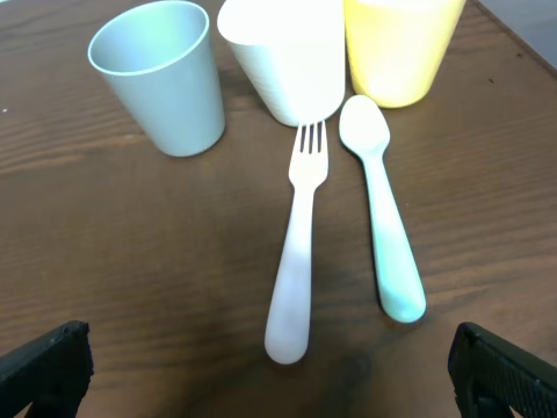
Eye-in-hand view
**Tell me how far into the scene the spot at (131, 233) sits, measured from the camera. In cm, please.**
24.6 centimetres

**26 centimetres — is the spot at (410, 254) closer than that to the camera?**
yes

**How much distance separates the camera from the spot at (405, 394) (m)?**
0.175 metres

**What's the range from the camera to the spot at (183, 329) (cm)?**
20.5 centimetres

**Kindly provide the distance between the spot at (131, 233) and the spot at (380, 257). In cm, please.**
15.8 centimetres

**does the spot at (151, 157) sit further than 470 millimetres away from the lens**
no

